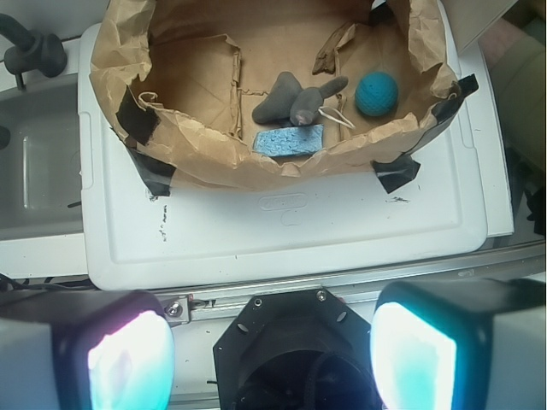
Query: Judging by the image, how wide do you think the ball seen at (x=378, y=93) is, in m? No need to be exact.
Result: 0.04 m
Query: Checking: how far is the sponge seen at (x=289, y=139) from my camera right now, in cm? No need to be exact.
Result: 27 cm
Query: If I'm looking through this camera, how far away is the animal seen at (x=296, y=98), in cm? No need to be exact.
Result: 26 cm
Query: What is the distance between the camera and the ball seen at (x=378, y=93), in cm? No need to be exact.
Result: 26 cm
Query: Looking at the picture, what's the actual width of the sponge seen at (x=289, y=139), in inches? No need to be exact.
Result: 1 in
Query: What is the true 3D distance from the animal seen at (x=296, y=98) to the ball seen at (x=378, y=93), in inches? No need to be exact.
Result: 3 in
